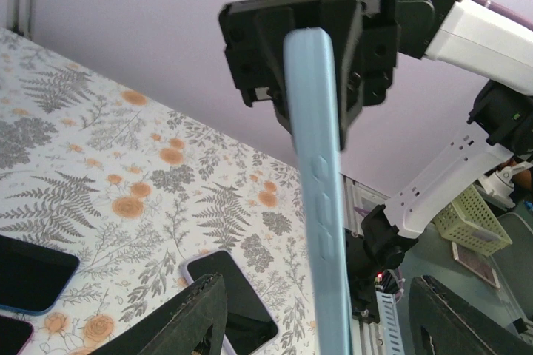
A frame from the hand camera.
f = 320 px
Relative to the phone case at (x=186, y=273), which way is the light blue case at (x=308, y=51) in the photo: right or left?
A: left B: right
B
If a person nudged the dark phone at (x=16, y=329) into line with the gripper, toward which side of the image would they nudge it?
A: right B: left
A
Does moving the dark phone at (x=16, y=329) to where the light blue case at (x=308, y=51) is mean moving it farther from the camera or closer to the camera?
A: farther B: closer
B
Should the dark phone at (x=16, y=329) go down or up in the frame in order to reach the light blue case at (x=308, y=51)?
A: up B: down
A
The light blue case at (x=308, y=51) is the goal: which vertical direction on screen gets the phone case at (x=186, y=273) there?
A: up B: down
A
